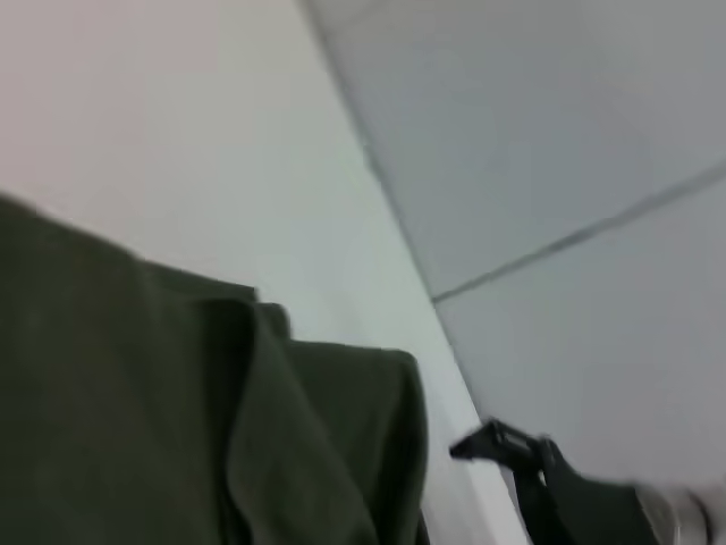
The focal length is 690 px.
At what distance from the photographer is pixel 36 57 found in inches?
13.46

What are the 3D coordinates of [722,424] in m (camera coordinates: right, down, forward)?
(0.375, 0.151, 0.714)

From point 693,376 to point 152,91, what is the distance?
1.971 feet

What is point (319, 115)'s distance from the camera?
0.750 meters

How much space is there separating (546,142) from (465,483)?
1.276 ft

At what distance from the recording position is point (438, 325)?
81.1 cm

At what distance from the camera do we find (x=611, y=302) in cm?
75.6

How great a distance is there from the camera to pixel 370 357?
0.356 metres

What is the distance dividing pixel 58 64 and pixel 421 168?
0.539 meters

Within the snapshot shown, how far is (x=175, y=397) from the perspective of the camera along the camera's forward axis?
10.12 inches

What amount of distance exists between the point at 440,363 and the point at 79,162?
497 mm

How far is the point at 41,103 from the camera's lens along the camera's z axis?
1.076ft

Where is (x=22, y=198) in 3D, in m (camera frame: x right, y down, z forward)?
(-0.137, -0.032, 0.287)

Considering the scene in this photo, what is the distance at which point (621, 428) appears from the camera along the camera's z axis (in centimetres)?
74.9

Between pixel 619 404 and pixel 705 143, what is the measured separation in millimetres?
289

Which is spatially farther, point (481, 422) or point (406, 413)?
point (481, 422)

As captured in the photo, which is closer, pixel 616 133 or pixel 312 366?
pixel 312 366

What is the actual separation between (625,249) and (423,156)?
255 millimetres

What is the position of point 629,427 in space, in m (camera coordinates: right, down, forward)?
(0.293, 0.161, 0.746)

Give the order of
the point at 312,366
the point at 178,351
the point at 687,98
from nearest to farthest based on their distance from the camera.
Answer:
1. the point at 178,351
2. the point at 312,366
3. the point at 687,98

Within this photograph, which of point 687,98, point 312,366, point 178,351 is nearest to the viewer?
point 178,351

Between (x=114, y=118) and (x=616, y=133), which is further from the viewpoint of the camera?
(x=616, y=133)

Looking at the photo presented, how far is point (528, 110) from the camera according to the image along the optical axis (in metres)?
0.796
